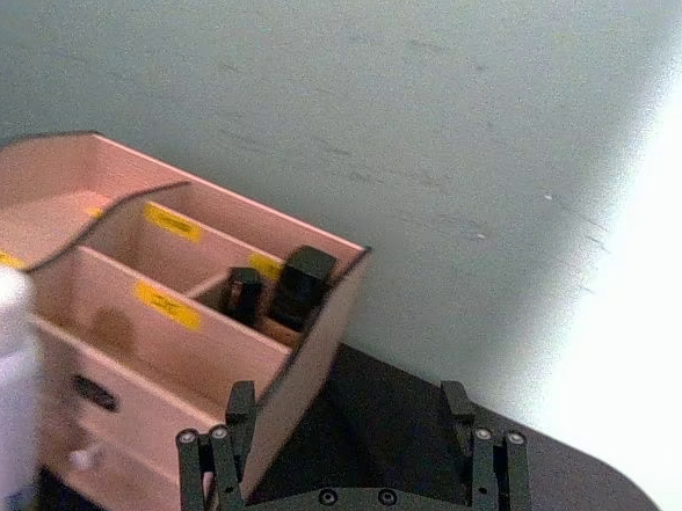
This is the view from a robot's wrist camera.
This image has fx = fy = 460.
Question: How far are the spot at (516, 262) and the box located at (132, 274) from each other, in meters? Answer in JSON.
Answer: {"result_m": 0.316}

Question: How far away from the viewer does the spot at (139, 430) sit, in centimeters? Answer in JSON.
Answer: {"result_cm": 23.7}

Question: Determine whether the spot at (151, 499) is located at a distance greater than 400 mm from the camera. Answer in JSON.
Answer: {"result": false}

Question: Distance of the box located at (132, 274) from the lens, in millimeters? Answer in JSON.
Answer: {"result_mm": 284}

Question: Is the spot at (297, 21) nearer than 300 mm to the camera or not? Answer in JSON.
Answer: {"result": false}

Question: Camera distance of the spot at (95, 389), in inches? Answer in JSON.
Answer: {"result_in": 9.4}

